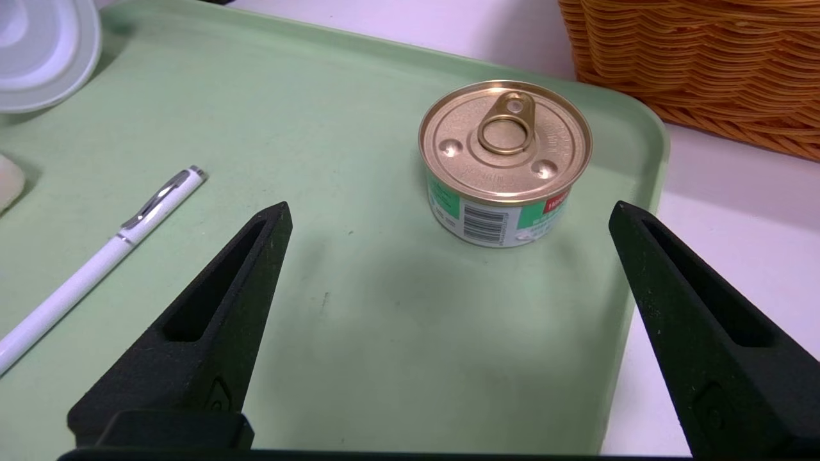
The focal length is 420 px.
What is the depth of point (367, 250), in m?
0.192
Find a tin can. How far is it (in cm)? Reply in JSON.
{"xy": [505, 138], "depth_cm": 16.5}
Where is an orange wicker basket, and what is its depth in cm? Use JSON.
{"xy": [713, 58], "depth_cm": 16.5}
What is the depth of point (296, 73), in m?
0.268
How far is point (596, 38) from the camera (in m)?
0.181
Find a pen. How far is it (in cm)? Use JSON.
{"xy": [180, 186], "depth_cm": 20.6}
